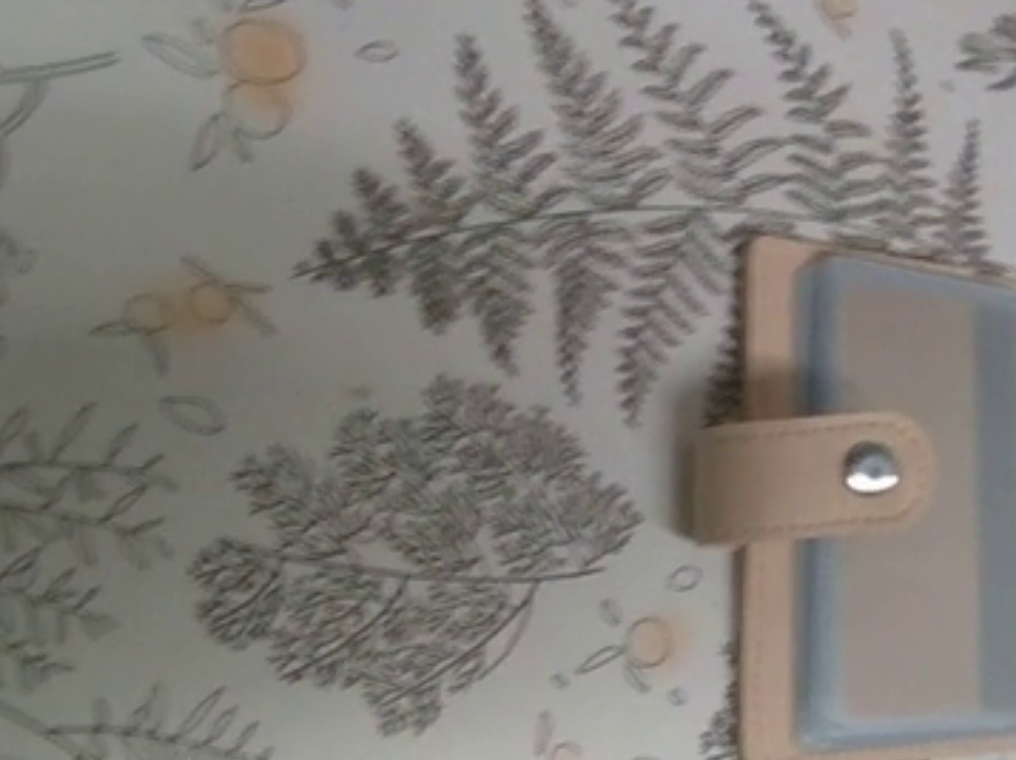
From this photo, how wide is the snap strap?
A) 2 centimeters
B) 1 centimeter
A) 2 centimeters
What's your best estimate of how long the snap strap is?
A) 4 centimeters
B) 2 centimeters
A) 4 centimeters
Estimate how far from the lens the card holder is.
A) 24 centimeters
B) 44 centimeters
C) 80 centimeters
A) 24 centimeters
What depth would a depth sensor at the camera report for the snap strap?
A) 10 centimeters
B) 5 centimeters
C) 19 centimeters
D) 37 centimeters
C) 19 centimeters
